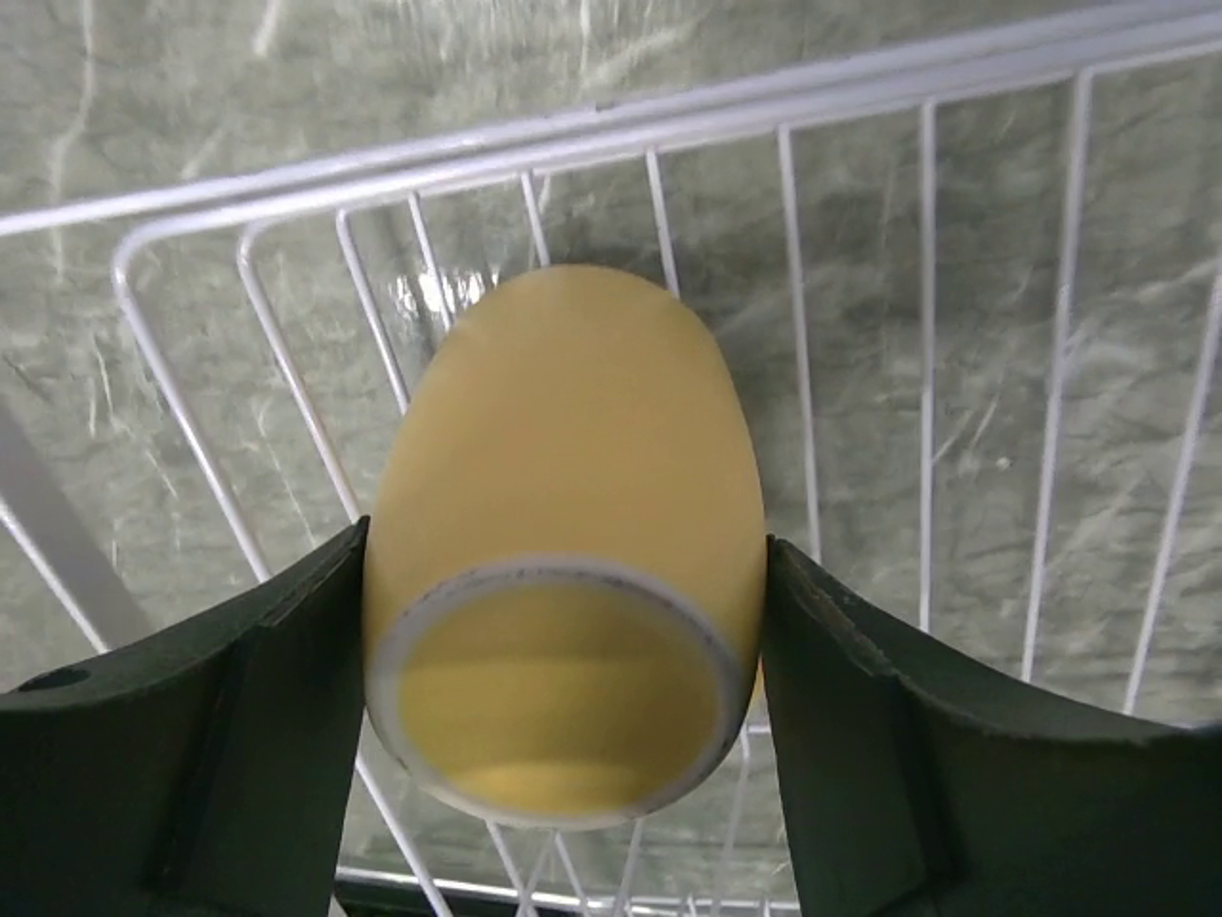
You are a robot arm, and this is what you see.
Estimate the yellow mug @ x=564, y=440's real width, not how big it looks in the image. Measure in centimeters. 6.2 centimeters.
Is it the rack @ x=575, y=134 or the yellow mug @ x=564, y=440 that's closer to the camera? The yellow mug.
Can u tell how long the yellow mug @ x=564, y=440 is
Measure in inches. 4.4 inches.
